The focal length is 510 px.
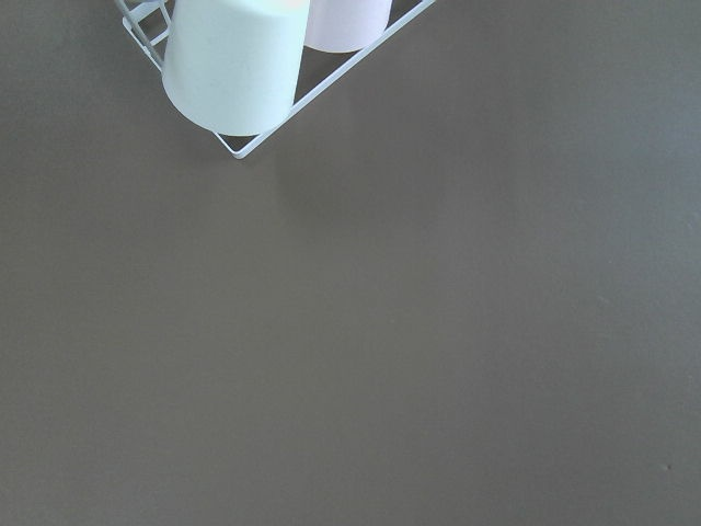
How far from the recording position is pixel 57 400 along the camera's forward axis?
35.6 centimetres

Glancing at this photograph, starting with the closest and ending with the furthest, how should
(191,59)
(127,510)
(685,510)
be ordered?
(191,59) < (127,510) < (685,510)

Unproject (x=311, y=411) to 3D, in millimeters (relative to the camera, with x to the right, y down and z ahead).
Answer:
(-28, 105, 367)

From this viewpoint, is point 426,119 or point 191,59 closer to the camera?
point 191,59

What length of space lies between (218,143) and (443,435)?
0.270m

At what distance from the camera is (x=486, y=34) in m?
0.392

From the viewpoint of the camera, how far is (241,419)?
36.3 cm

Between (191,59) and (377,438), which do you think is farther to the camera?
(377,438)

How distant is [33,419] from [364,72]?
0.344m

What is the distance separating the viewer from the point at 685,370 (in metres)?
0.386

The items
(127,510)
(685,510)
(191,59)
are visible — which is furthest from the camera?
(685,510)

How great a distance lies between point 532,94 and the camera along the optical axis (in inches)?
15.40

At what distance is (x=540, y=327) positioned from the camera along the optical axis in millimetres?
381

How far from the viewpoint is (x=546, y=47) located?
1.294 feet

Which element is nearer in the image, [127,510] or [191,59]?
[191,59]

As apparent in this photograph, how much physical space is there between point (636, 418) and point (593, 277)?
110 millimetres

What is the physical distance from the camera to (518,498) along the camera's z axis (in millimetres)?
372

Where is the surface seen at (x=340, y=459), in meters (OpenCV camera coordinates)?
(-0.008, 0.139, 0.366)

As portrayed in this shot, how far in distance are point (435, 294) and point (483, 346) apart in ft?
0.173

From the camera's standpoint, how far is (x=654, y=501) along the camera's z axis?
1.242 ft

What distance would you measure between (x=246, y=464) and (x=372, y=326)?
0.434ft

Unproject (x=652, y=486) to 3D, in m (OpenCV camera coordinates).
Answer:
(0.225, 0.165, 0.379)

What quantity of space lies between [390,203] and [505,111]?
0.375 feet
